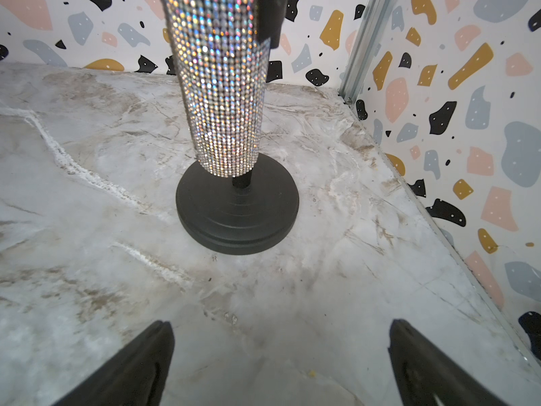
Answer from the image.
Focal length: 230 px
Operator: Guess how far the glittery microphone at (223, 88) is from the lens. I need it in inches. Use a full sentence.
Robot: The distance from the camera to the glittery microphone at (223, 88) is 3.7 in.
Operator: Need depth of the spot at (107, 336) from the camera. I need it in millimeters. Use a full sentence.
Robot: From the lens, the spot at (107, 336) is about 144 mm away.
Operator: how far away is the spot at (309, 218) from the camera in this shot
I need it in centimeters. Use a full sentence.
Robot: The depth of the spot at (309, 218) is 22.1 cm.
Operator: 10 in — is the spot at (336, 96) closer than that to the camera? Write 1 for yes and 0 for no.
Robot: 0
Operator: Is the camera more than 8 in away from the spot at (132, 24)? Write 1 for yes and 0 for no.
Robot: 1
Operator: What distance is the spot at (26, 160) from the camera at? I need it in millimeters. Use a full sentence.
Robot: In this image, the depth of the spot at (26, 160) is roughly 218 mm.
